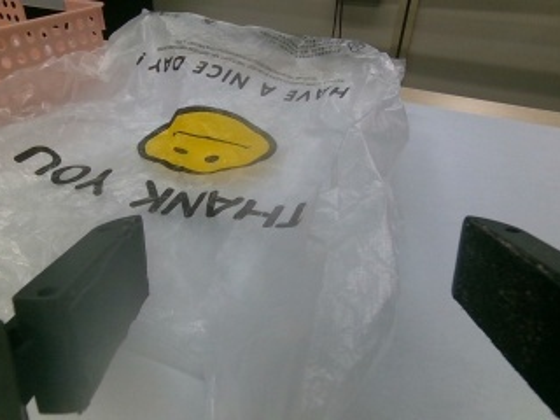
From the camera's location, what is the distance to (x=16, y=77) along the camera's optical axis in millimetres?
342

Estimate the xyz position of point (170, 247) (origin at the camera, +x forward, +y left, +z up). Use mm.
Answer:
(224, 65, -22)

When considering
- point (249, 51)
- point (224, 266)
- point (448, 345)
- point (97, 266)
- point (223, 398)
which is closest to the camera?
point (97, 266)

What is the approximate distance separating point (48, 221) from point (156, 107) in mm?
172

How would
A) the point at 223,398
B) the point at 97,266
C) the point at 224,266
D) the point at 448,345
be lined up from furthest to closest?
1. the point at 224,266
2. the point at 448,345
3. the point at 223,398
4. the point at 97,266

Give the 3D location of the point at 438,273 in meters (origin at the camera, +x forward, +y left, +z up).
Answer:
(0.223, -0.092, -0.037)

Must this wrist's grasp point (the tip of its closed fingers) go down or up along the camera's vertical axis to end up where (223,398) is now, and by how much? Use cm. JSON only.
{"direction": "down", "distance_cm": 7.1}

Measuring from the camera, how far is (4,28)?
32.2cm

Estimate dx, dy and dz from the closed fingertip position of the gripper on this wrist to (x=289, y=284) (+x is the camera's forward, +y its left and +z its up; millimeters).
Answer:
(92, -1, -31)

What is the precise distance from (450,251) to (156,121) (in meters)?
0.270

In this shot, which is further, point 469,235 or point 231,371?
point 231,371

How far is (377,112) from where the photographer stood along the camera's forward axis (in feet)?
0.919

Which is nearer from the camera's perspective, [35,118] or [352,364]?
[352,364]

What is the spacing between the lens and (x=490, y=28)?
50.55 inches

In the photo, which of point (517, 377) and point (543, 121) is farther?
point (543, 121)

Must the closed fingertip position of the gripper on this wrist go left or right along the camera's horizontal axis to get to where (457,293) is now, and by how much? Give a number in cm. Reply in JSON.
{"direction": "right", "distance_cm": 4.0}

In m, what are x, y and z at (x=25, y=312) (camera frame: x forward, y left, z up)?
(0.061, 0.042, -0.017)

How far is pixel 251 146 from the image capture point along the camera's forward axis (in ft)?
1.012

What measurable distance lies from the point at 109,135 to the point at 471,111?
1.309 feet

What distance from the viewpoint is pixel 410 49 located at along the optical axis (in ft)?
4.593

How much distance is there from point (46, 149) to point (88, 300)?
29.3cm

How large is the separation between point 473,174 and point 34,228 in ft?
1.048

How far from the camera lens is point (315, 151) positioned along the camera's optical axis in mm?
298

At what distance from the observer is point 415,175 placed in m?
0.300

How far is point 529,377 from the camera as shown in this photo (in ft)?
0.245

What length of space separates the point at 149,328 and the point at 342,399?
0.094 m

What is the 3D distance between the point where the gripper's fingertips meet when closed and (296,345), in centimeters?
8.4
